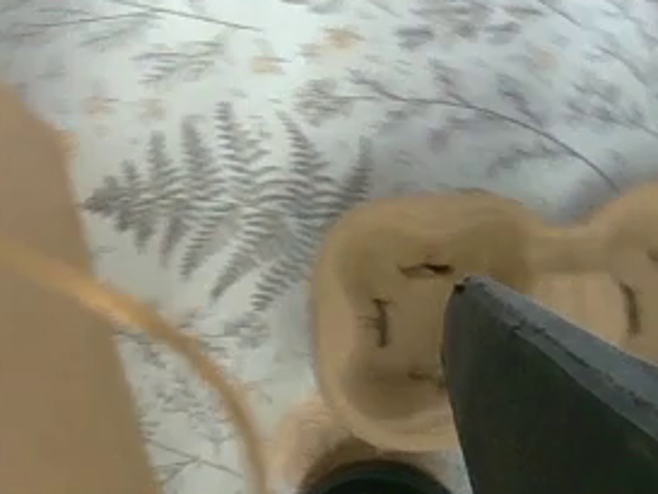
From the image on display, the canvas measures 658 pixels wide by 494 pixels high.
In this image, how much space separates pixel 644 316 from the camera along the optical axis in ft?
1.62

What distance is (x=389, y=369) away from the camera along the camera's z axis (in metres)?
0.49

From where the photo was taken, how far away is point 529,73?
530mm

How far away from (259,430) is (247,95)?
0.17 metres

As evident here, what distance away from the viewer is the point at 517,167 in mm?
526

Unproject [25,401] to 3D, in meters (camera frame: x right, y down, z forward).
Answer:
(-0.086, 0.044, 0.288)

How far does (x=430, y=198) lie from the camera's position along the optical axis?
0.46 meters

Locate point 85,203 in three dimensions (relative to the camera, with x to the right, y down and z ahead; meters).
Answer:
(-0.125, -0.022, 0.519)

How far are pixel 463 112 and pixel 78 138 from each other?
0.634ft

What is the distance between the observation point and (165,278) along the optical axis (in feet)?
1.70

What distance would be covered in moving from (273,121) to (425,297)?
11.5 cm

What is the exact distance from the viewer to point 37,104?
523 mm

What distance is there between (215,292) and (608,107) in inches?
8.28

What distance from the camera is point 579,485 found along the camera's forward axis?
109 mm

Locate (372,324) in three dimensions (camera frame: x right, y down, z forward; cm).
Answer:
(1.7, 3.4, 48.4)

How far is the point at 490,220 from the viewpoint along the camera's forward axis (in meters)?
0.46
